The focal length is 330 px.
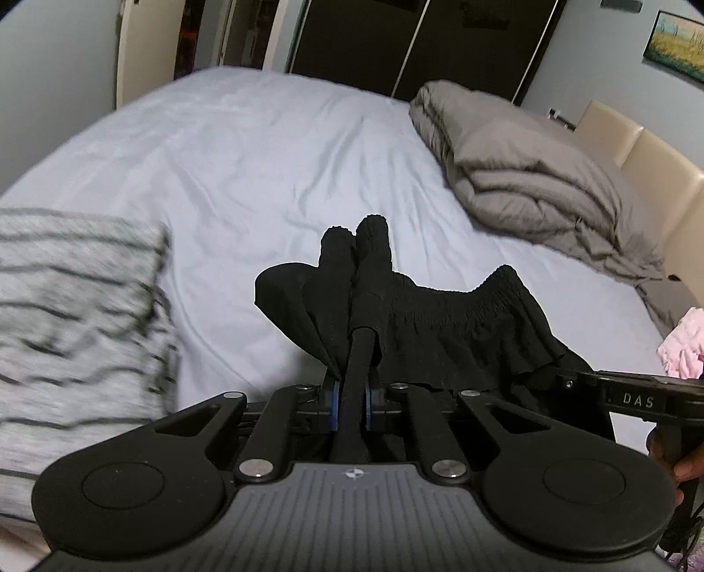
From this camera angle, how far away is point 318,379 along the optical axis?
0.943ft

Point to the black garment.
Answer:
[462,320]

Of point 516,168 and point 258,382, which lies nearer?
point 258,382

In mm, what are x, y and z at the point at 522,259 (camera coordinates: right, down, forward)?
(334, -69, 587)

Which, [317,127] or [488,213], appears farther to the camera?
[317,127]

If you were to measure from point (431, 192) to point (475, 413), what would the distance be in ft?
2.11

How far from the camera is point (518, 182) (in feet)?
2.02

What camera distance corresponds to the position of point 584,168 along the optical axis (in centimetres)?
68.7

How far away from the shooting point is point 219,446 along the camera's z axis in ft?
0.23

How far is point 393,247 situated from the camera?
0.46 m

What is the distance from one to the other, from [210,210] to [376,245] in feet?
1.00

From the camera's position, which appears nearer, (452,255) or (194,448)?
(194,448)

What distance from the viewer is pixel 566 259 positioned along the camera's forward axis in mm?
678

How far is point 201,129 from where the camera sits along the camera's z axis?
1.916 ft

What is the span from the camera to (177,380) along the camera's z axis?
243 millimetres

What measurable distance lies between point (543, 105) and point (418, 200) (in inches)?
83.62

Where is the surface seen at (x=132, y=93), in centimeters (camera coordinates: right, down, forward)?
(-133.5, -121.9, 136.7)

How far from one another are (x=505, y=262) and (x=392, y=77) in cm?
206.7
